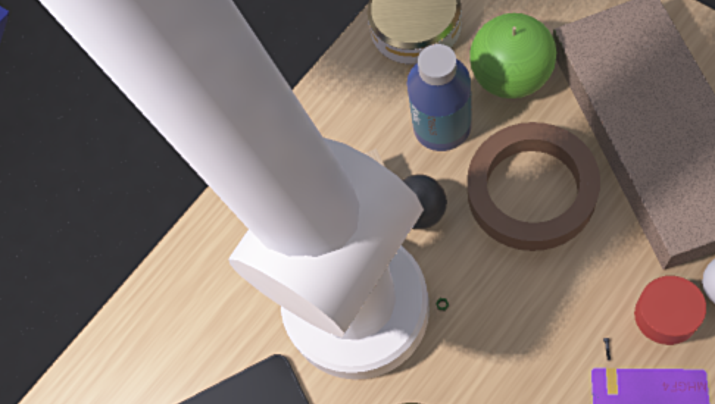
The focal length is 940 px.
Operator: Range to the point at <63, 279>?
Robot: approximately 1832mm
Operator: How far is the box at <664, 132> from me, looking through this camera?
Robot: approximately 783mm
Operator: Is it the cylinder at <670, 310> or the point at <65, 345> that's farther from the camera?
Robot: the point at <65, 345>
Operator: Give me the direct distance from the cylinder at <670, 310> to the box at <664, 132>.
Robot: approximately 149mm
Operator: What is the distance between the camera and the point at <340, 127>?
Robot: approximately 861mm
Operator: Depth of the point at <652, 146> from the viewer?
Robot: approximately 779mm
Operator: Depth to the point at <456, 11>, please.
Robot: approximately 853mm
